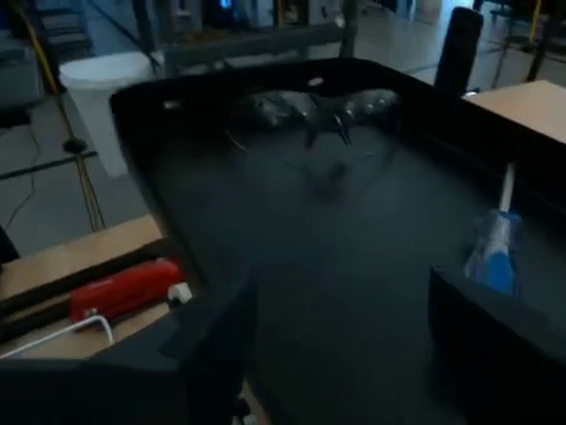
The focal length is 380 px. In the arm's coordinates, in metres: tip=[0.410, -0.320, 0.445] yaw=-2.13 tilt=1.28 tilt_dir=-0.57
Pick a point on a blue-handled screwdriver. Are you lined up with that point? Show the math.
Blue-handled screwdriver: at (494, 247)
Where the gripper would land if lowered vertically: (330, 375)
Offset right in the image ~ 0.080 m
Offset up in the image ~ 0.057 m
Image right, in the arm's axes = (cos(yaw), sin(yaw)) = (cos(-2.13), sin(-2.13)) = (-0.531, -0.848)
Image up, in the arm's axes = (-sin(yaw), cos(yaw)) = (0.848, -0.531)
Move = offset right * image right + offset up * image up = 0.080 * (-0.531, -0.848) + 0.057 * (0.848, -0.531) = (0.006, -0.098) m
New position = tip + move = (0.410, -0.320) + (0.006, -0.098) = (0.416, -0.418) m
Distance to move = sqrt(0.006**2 + (-0.098)**2) = 0.098 m
Lined up (within 0.02 m)? 0.098 >= 0.02, so no
